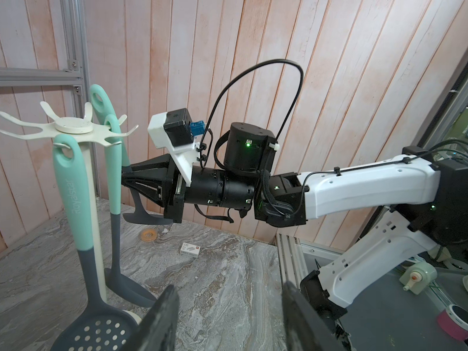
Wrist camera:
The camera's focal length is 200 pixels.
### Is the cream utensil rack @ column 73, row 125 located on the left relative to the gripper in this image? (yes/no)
yes

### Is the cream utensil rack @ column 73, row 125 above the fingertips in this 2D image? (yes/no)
Yes.

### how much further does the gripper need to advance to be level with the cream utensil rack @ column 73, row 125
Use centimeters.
Looks like 11.3 cm.

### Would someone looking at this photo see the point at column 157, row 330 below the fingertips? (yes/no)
Yes.

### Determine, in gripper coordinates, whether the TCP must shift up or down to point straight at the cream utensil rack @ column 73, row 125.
Shift up.

